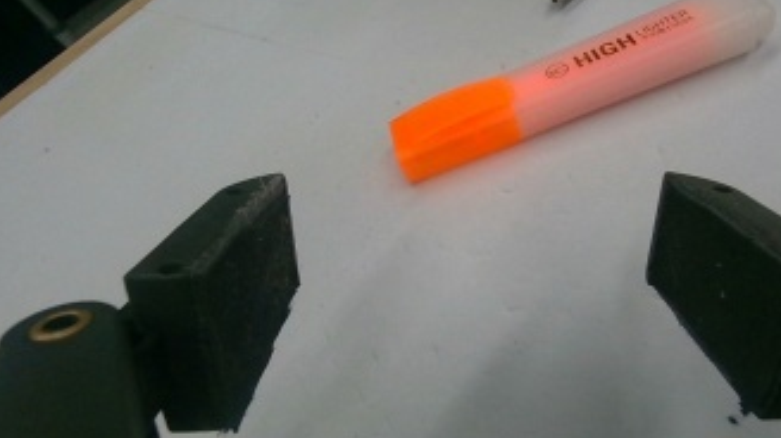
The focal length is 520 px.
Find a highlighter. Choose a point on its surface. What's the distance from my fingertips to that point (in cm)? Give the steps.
Where the fingertips would meet: pixel (471, 219), depth ≈ 10.8 cm
Highlighter: pixel (701, 32), depth ≈ 15.3 cm
Ahead = object depth - fingertip depth = 15.3 - 10.8 = 4.5 cm
Right of the fingertips ≈ 7.1 cm
Down from the fingertips ≈ -5.8 cm
Total distance = sqrt(ahead^2 + right^2 + down^2) = sqrt(4.5^2 + 7.1^2 + (-5.8)^2) = 10.2 cm
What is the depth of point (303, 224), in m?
0.178
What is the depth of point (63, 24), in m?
1.310
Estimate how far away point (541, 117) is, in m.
0.161
